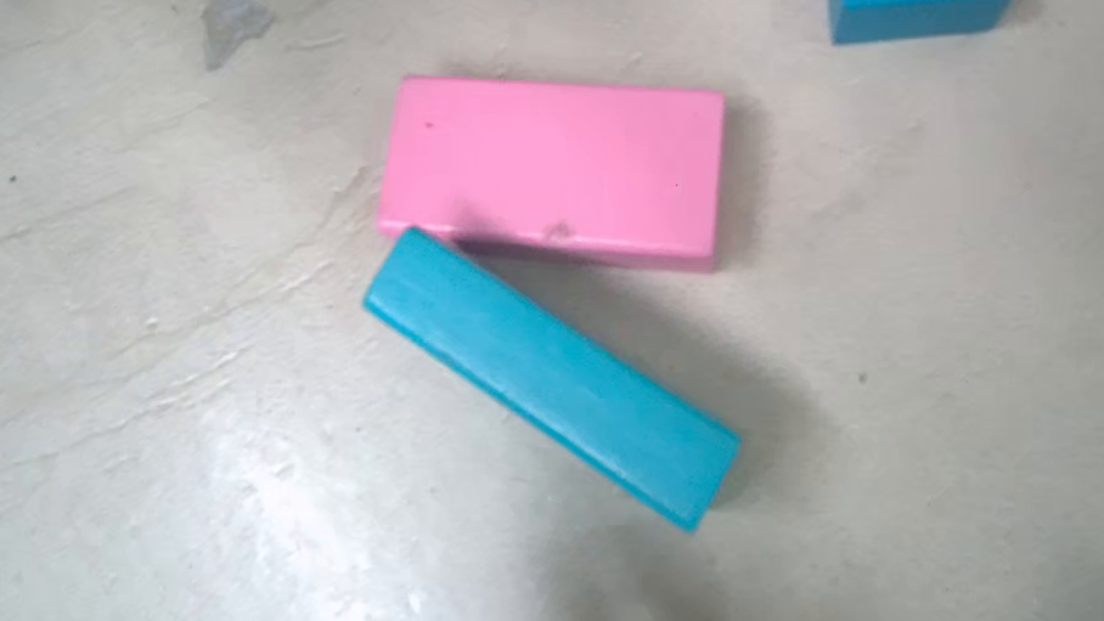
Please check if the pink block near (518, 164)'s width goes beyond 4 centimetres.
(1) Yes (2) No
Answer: 2
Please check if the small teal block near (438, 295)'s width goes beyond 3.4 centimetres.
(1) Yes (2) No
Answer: 2
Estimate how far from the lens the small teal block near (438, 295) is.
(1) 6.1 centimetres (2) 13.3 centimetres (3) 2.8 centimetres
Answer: 2
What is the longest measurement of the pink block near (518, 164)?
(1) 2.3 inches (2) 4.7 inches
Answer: 1
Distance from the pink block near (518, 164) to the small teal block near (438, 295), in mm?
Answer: 26 millimetres
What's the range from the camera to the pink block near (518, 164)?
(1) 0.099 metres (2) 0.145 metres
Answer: 2
